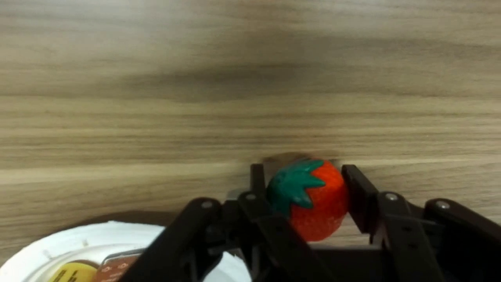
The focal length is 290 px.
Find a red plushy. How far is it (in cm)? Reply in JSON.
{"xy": [319, 204], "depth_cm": 13.9}
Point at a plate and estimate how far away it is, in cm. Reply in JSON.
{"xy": [98, 232], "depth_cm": 17.3}
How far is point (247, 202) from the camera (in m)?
0.121
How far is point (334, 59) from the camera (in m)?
0.155
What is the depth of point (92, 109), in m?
0.162
